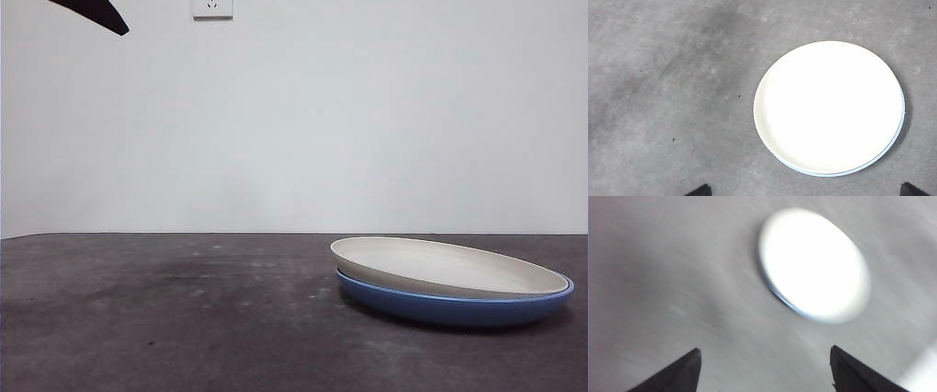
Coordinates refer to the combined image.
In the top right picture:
With respect to the fingers, the white plate seen at <827, 105> is located on the right.
The along-axis distance from the fingertips to the white plate seen at <827, 105> works out to 0.315 meters.
